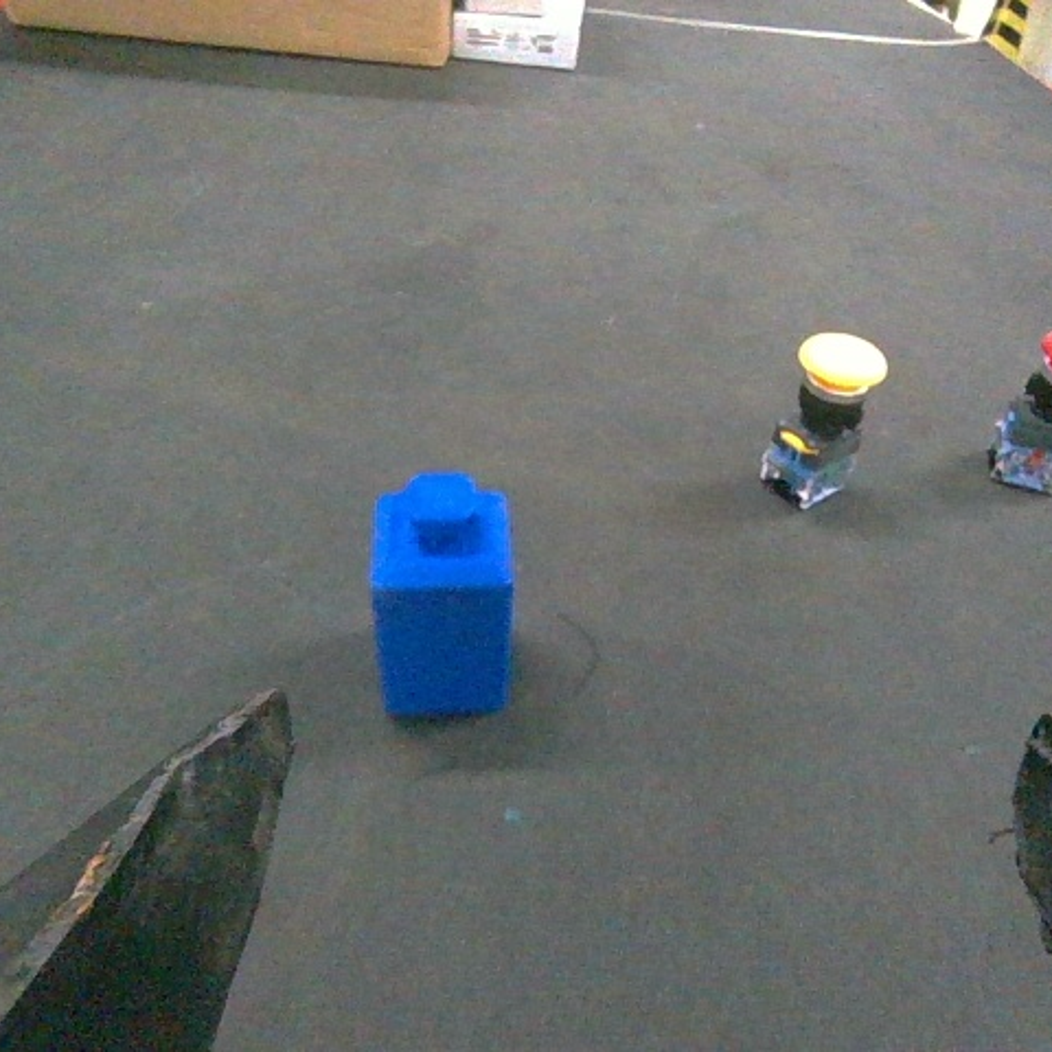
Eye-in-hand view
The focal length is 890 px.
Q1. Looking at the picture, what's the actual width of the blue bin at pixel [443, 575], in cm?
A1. approx. 4.4 centimetres

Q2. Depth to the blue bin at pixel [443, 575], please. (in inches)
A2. approx. 11.3 inches

